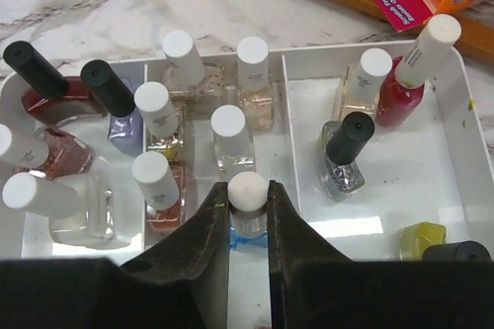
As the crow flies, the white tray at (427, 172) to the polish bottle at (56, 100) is 22.2 cm.
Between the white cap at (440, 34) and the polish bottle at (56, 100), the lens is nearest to the white cap.
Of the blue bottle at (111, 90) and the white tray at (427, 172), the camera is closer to the blue bottle.
